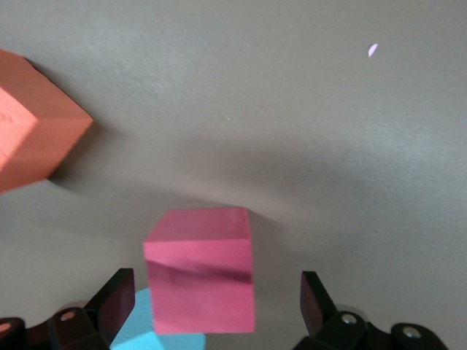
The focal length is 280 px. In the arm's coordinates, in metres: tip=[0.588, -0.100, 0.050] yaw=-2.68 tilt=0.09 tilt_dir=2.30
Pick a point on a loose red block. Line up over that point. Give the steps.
Loose red block: at (198, 247)
Where the gripper would land: (218, 285)
Error right in the image ≈ -0.010 m
Error up in the image ≈ 0.025 m
Image right, in the arm's axes = (cos(yaw), sin(yaw)) = (cos(-2.68), sin(-2.68)) = (-0.895, -0.445)
Image up, in the arm's axes = (-sin(yaw), cos(yaw)) = (0.445, -0.895)
Move = error right × image right + error up × image up = -0.010 × (-0.895, -0.445) + 0.025 × (0.445, -0.895) = (0.020, -0.018) m
Target = tip + move = (0.588, -0.100) + (0.020, -0.018) = (0.608, -0.118) m
Length of the move = √(0.020² + (-0.018)²) = 0.027 m
Lined up before the move (within 0.02 m)? 0.027 ≥ 0.02, so no
